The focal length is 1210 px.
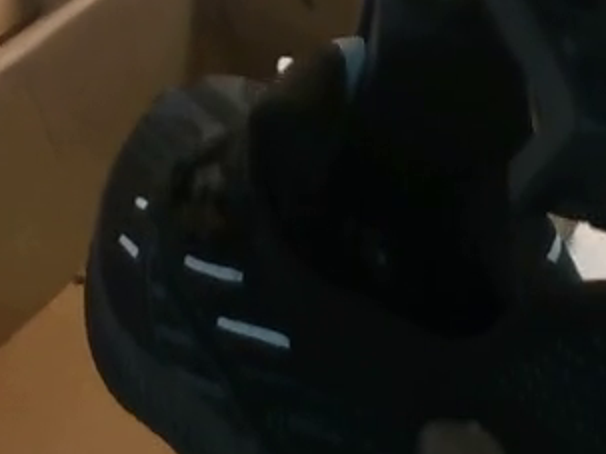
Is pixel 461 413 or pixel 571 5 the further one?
pixel 461 413

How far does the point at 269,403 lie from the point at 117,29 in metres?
0.370

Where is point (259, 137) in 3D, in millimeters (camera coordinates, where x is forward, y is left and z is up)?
(246, 9, 18)

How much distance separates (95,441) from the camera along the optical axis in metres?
0.535

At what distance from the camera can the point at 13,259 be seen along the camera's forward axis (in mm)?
578

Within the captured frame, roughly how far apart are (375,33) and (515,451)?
82 millimetres

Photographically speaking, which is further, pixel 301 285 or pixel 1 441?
pixel 1 441

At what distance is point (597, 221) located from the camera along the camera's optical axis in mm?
185

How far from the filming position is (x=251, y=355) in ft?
0.803

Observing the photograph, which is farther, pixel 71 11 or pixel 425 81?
pixel 71 11

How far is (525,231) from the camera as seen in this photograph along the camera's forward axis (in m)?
0.231

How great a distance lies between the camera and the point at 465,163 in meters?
0.234

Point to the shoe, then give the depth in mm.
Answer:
(287,401), 237 mm

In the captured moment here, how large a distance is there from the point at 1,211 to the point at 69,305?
0.211 ft

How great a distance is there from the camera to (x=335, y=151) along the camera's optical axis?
243 millimetres

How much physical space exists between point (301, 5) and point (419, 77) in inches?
14.80

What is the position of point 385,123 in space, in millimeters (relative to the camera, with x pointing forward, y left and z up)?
(238, -16, 20)

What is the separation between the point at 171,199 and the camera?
27.4 cm
